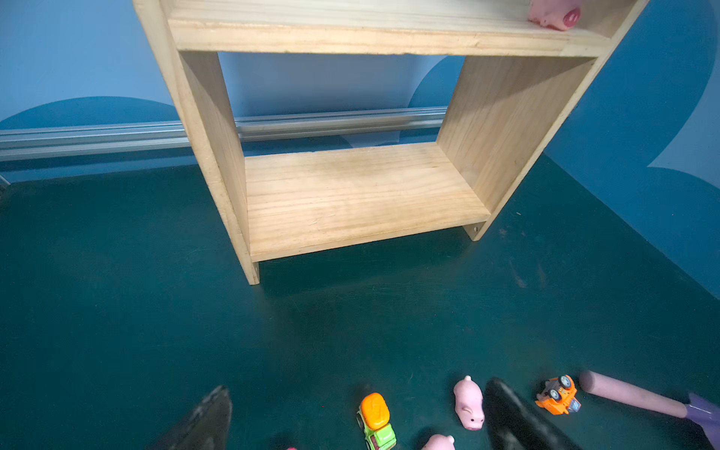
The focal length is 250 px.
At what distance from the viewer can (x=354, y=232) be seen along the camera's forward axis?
357mm

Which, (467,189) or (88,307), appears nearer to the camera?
(88,307)

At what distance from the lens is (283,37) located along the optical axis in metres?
0.157

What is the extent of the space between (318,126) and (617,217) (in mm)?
673

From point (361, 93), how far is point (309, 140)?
0.138 metres

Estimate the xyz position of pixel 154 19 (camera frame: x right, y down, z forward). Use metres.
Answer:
(-0.111, -0.119, 0.140)

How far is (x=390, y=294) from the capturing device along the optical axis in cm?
37.9

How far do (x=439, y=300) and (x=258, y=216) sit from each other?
0.290m

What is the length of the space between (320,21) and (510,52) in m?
0.160

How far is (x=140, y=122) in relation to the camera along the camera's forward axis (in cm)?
43.3

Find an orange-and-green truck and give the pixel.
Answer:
[376,421]

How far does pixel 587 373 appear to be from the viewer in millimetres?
327

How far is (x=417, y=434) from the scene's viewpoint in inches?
11.10

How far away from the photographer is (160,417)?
26.4 centimetres

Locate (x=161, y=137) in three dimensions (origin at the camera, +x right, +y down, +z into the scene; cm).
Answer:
(-31.9, -17.2, 41.5)

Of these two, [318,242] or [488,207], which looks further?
[488,207]

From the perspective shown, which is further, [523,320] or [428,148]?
[428,148]

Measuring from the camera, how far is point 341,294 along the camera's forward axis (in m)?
0.370
